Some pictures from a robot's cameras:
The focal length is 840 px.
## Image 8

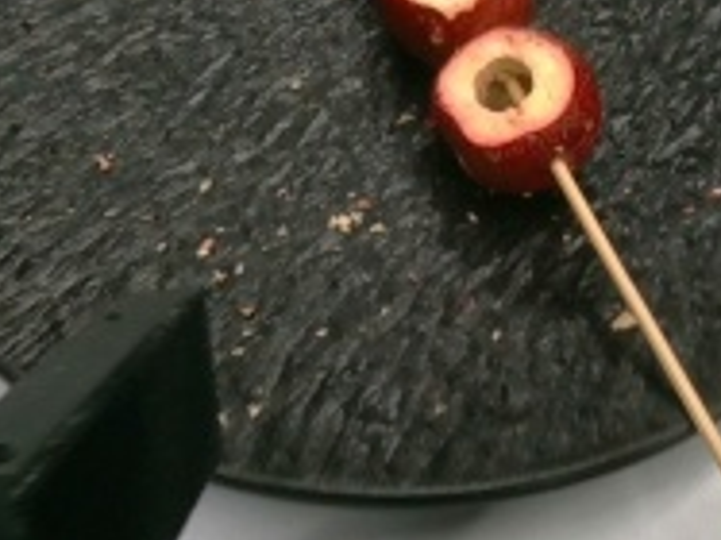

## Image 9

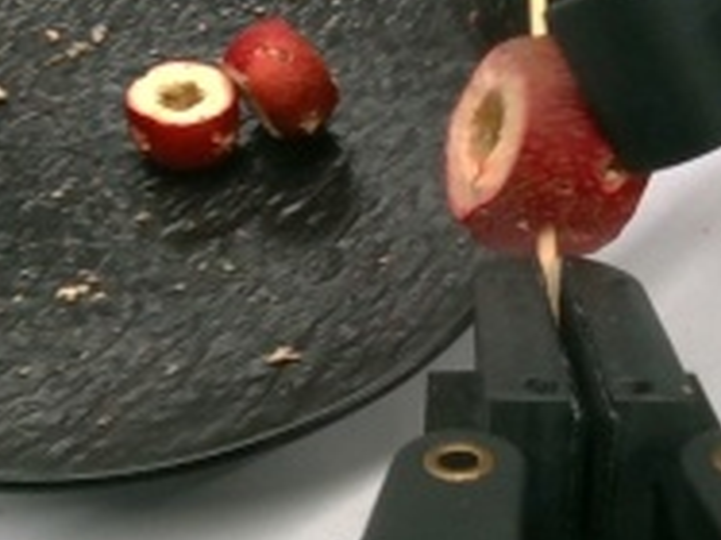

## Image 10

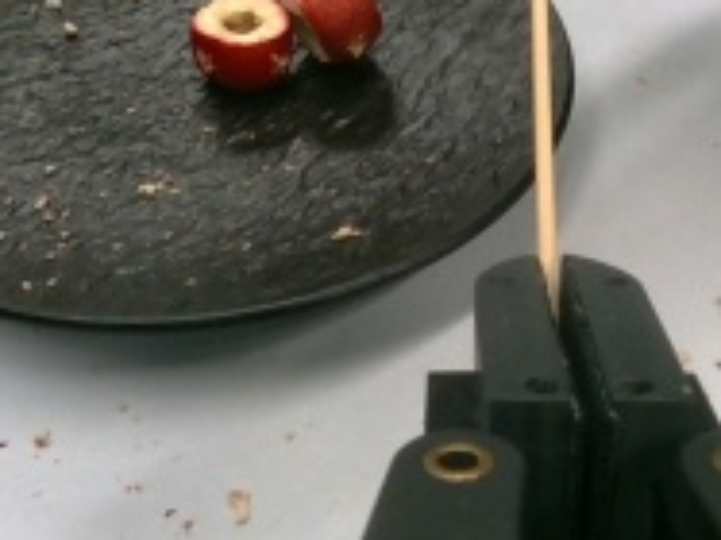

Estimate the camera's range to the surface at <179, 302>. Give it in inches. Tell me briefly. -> Depth: 7.3 inches.
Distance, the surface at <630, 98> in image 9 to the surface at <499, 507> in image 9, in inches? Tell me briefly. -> 2.2 inches or so.
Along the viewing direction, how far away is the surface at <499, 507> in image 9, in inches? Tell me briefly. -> About 2.5 inches.
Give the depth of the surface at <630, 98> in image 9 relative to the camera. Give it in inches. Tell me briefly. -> 3.8 inches.
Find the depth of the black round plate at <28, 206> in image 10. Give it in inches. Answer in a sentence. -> The camera is 8.5 inches from the black round plate at <28, 206> in image 10.
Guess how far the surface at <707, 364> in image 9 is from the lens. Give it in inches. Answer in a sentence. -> The camera is 7.8 inches from the surface at <707, 364> in image 9.
